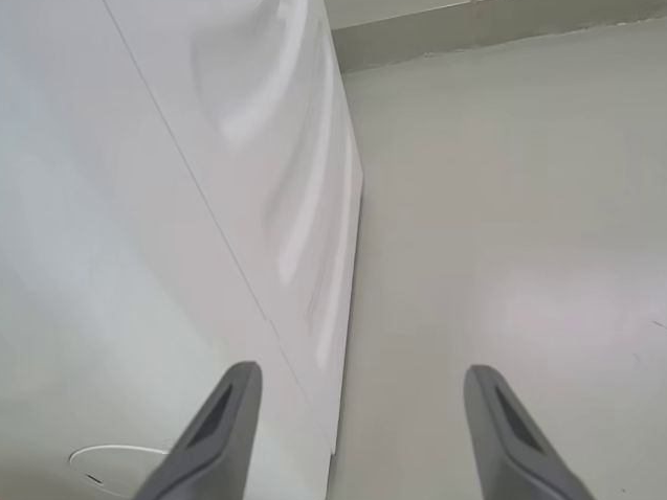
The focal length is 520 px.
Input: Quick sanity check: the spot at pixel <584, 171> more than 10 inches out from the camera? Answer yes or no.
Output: yes
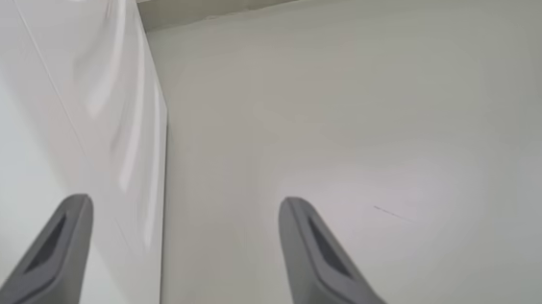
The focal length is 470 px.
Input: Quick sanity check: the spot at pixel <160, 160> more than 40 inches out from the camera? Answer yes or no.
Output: no
